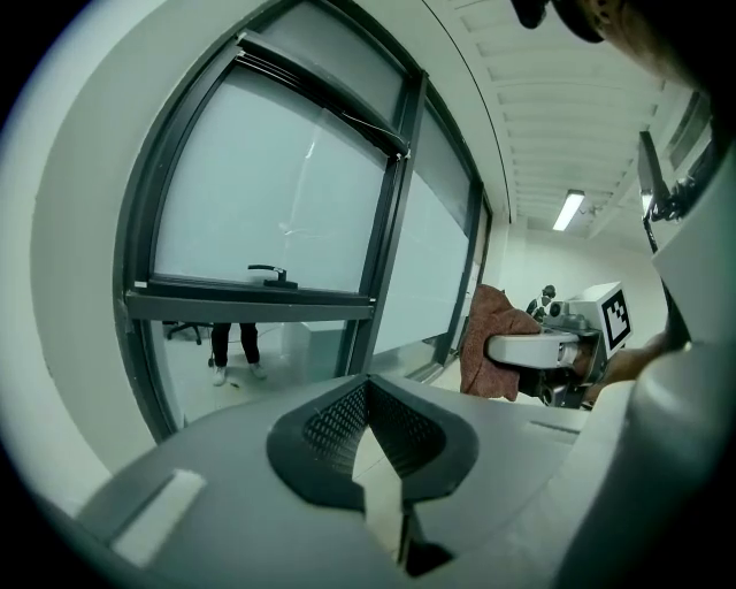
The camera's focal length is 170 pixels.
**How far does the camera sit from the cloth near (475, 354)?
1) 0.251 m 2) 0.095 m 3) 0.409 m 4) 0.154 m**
4) 0.154 m

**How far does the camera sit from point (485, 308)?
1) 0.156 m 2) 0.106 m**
1) 0.156 m

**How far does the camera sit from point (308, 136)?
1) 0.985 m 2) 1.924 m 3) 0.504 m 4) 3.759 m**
3) 0.504 m

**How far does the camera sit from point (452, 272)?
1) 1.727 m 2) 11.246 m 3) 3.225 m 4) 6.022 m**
1) 1.727 m

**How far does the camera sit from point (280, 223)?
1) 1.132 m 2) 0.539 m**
2) 0.539 m

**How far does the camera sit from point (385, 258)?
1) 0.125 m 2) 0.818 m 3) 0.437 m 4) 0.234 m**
2) 0.818 m

